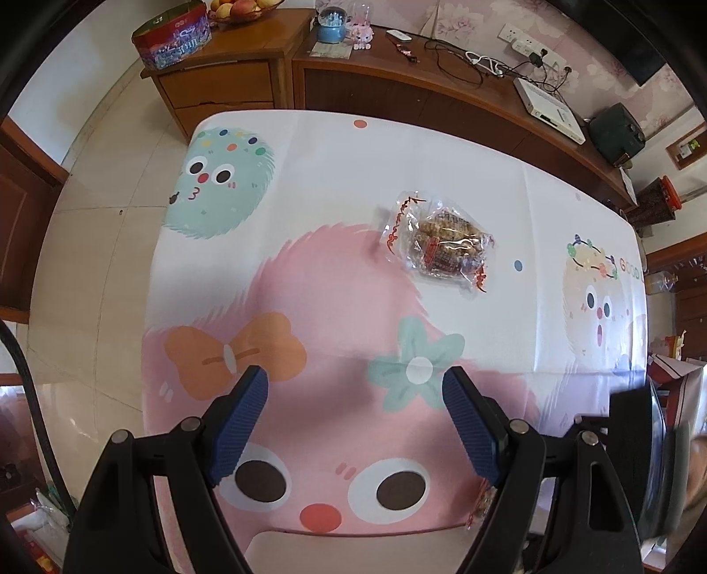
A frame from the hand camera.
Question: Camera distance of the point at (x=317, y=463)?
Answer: 174 millimetres

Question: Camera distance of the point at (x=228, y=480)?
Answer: 163 millimetres

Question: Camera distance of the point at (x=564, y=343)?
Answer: 211 millimetres

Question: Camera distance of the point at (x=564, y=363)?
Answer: 208 millimetres

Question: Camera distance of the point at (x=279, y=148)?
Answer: 207 millimetres

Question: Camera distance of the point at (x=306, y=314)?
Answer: 189 millimetres

